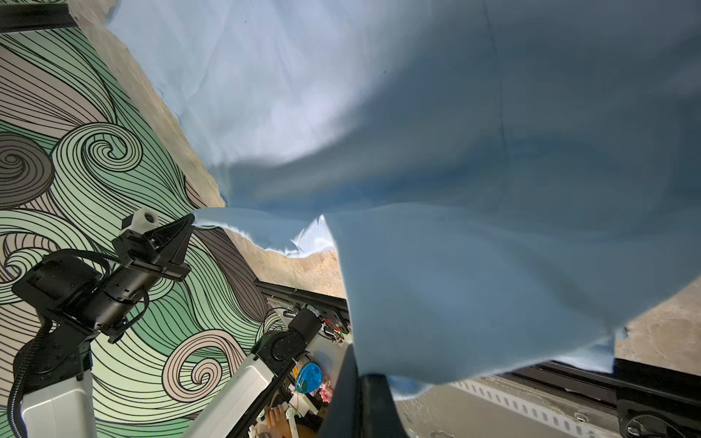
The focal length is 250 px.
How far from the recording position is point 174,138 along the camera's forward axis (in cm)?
55.2

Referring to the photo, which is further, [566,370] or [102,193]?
[102,193]

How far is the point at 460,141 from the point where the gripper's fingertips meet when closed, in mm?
171

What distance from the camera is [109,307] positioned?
14.69 inches

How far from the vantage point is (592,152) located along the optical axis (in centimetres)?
15.7

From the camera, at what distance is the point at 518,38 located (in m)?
0.149

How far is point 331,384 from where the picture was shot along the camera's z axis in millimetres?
917

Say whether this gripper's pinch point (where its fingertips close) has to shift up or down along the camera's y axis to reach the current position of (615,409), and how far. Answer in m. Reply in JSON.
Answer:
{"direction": "down", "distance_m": 0.123}

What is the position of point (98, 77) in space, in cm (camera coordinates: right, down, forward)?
(-62.0, -30.6, 58.3)

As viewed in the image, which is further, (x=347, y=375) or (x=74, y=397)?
(x=74, y=397)

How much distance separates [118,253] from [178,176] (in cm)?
37.9

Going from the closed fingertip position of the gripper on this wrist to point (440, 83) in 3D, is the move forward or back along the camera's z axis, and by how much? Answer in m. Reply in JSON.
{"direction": "forward", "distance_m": 0.091}

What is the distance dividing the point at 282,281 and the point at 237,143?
366 mm

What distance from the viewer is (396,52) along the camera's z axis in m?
0.191

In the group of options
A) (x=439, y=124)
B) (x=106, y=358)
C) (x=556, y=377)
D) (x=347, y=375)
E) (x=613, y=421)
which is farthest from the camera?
(x=106, y=358)

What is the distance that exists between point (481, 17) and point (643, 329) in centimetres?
25.7

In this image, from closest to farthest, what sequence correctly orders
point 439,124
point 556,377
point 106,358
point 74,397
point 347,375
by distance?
point 347,375 < point 439,124 < point 556,377 < point 74,397 < point 106,358

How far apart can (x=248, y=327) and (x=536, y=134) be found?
2.861ft

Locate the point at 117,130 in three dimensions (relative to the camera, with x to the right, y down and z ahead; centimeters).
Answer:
(-59.4, -19.5, 60.1)

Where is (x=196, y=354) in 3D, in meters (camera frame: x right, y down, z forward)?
(-0.455, 0.363, 0.685)

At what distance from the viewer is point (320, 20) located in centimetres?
21.1

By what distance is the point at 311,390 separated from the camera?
2.782 ft

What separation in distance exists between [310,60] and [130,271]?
1.316 feet

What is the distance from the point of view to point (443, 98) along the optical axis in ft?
0.620

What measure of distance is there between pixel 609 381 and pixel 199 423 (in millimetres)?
563

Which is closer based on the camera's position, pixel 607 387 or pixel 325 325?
pixel 607 387

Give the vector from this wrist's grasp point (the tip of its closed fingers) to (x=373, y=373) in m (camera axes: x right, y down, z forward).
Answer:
(0.005, -0.005, -0.018)
